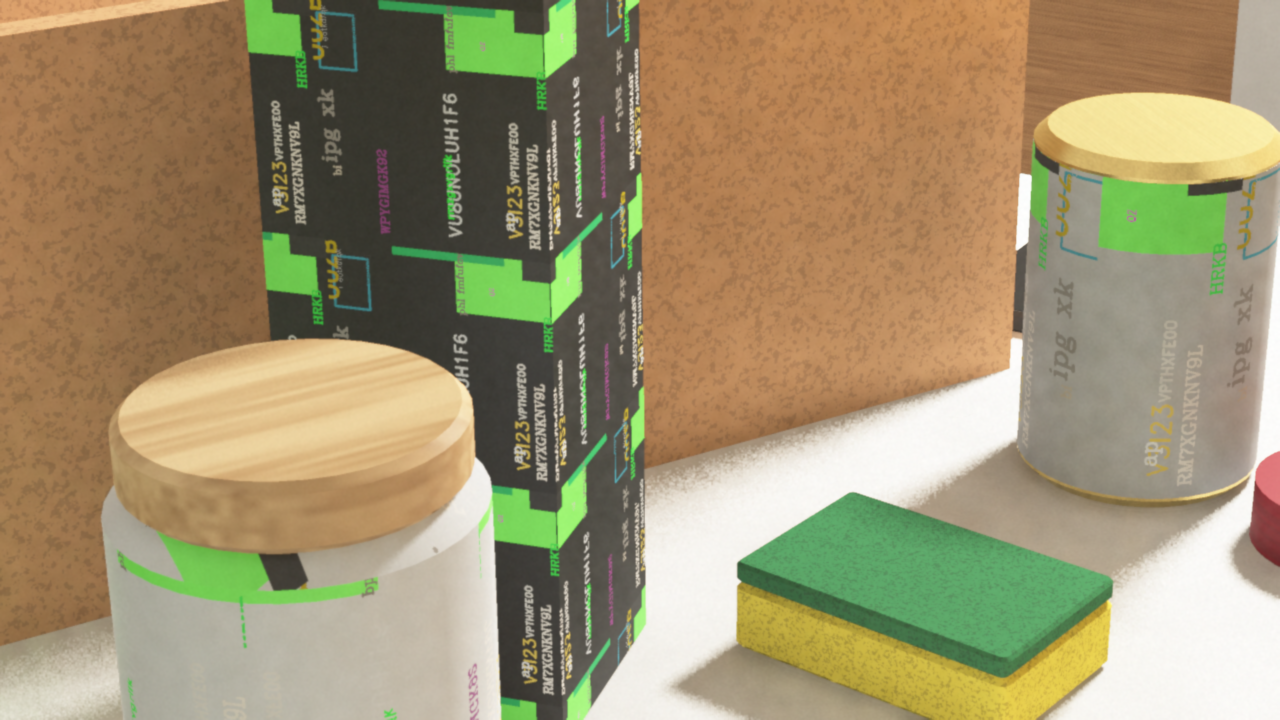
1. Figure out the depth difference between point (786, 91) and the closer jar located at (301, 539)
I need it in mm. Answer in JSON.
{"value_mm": 300}
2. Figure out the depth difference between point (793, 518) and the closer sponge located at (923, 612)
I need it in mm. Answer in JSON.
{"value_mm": 107}
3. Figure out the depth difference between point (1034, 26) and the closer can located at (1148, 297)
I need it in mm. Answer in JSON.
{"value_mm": 3288}
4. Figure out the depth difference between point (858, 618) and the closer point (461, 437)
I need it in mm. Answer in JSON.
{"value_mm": 167}
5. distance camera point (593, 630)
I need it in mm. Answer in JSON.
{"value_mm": 644}
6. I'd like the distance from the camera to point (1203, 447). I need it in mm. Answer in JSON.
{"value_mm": 743}
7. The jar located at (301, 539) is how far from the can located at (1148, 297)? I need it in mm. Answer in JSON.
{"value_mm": 340}
